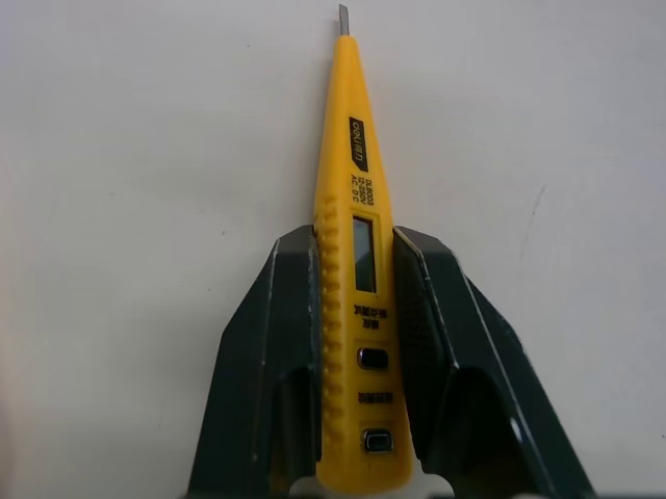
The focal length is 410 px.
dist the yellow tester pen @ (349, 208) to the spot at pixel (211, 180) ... 4cm.
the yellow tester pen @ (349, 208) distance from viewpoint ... 9cm.
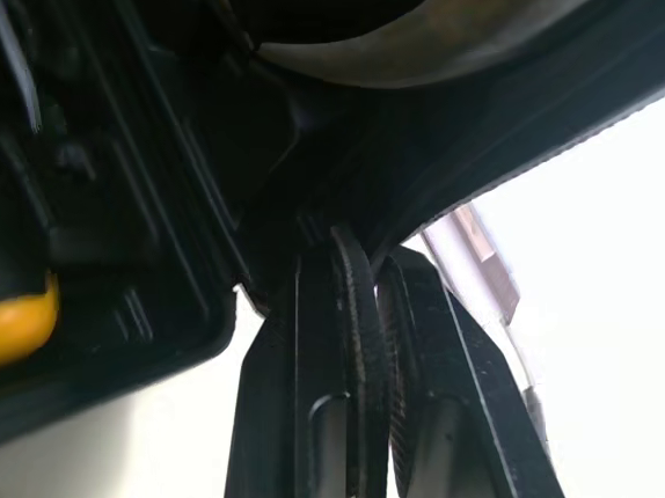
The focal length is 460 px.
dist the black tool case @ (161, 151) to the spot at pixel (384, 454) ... 9cm.
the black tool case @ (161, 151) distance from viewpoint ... 12cm.
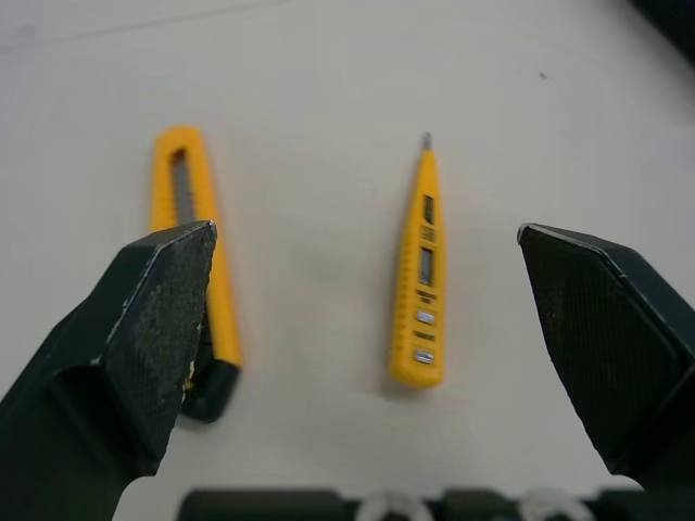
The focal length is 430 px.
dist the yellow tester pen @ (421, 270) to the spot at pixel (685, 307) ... 10cm.
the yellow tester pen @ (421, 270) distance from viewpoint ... 16cm.
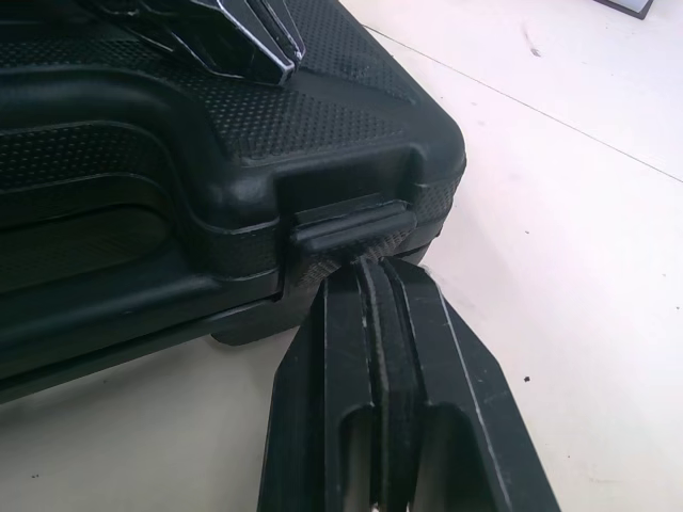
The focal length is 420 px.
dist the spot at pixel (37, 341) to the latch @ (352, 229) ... 6cm.
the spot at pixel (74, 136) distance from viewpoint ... 9cm.
